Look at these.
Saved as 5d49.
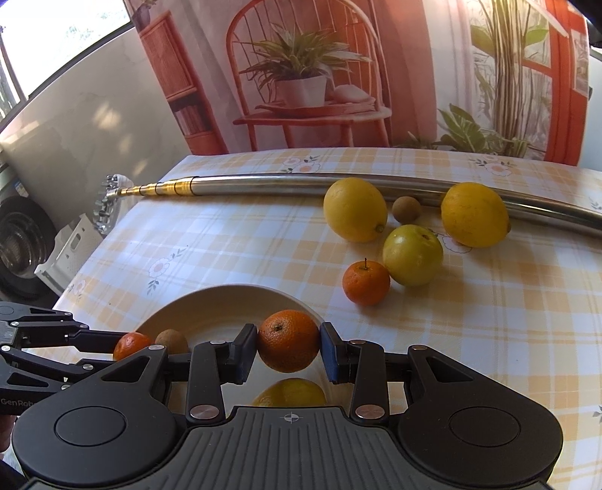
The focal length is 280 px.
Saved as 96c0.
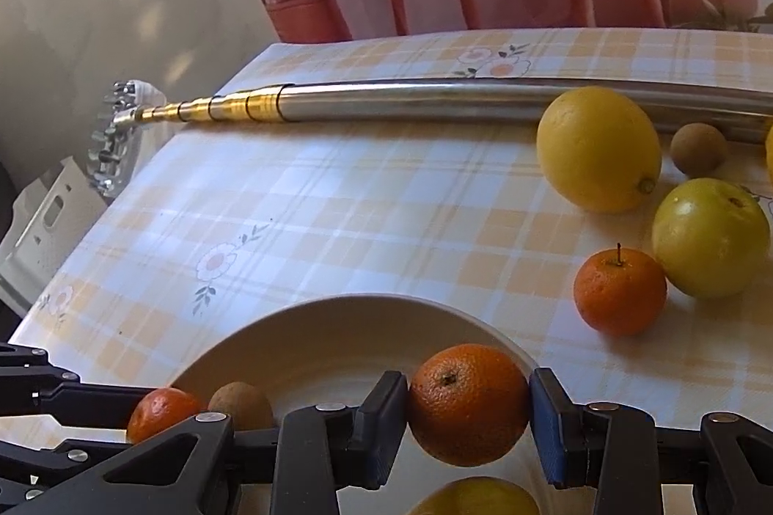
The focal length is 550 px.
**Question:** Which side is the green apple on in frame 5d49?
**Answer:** right

